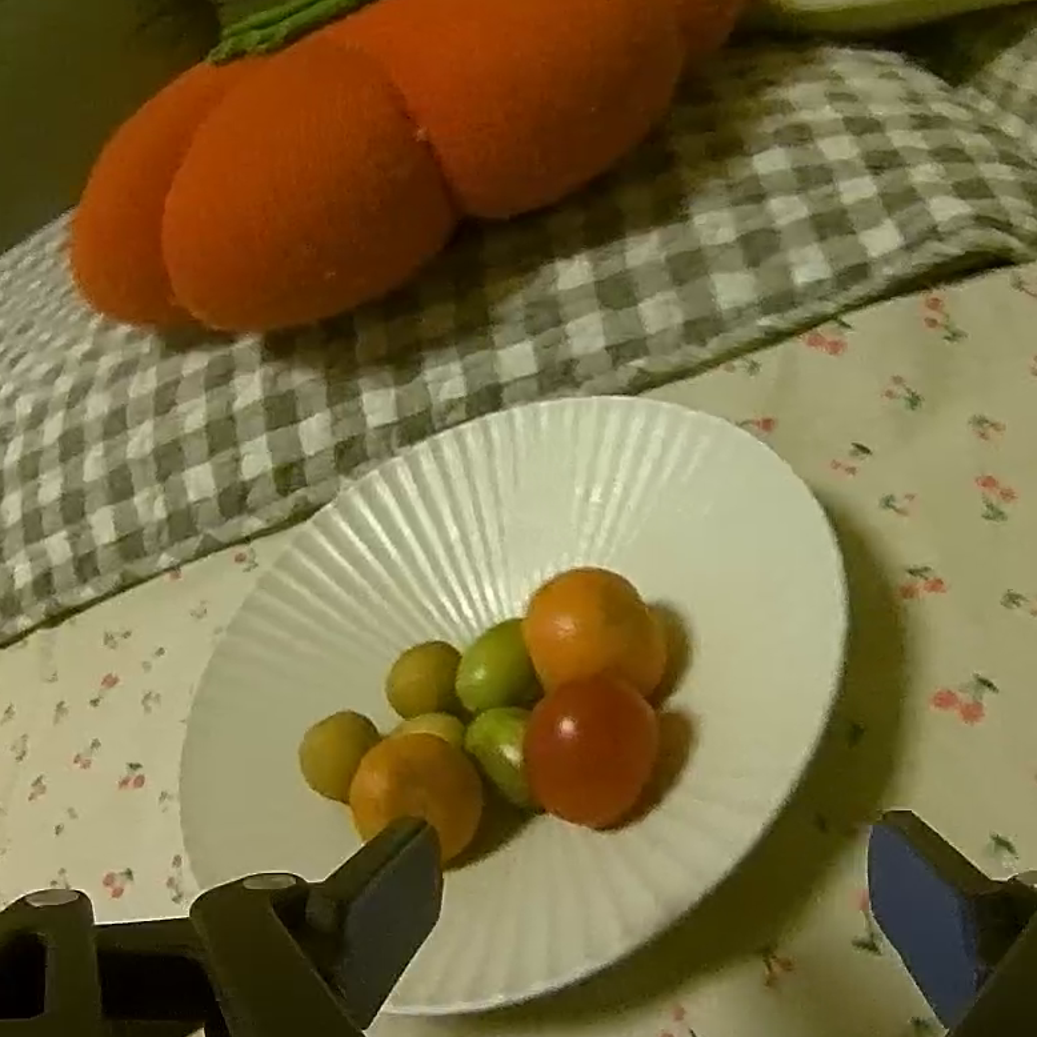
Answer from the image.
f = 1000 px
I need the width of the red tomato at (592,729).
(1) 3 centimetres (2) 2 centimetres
1

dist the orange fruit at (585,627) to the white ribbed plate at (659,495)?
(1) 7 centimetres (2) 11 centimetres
1

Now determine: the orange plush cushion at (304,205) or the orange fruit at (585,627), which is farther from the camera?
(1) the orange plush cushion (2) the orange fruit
1

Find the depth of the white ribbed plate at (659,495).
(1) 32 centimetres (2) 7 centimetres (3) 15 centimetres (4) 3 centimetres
1

